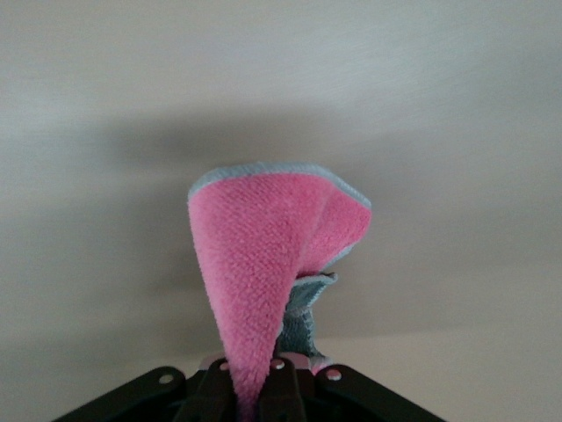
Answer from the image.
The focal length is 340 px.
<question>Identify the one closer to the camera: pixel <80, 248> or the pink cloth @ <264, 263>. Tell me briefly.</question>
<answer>The pink cloth @ <264, 263>.</answer>
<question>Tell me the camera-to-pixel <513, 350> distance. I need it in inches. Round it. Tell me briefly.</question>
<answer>10 inches from the camera.</answer>
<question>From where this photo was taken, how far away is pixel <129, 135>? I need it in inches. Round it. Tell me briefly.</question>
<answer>Pixel <129, 135> sits about 8 inches away.</answer>
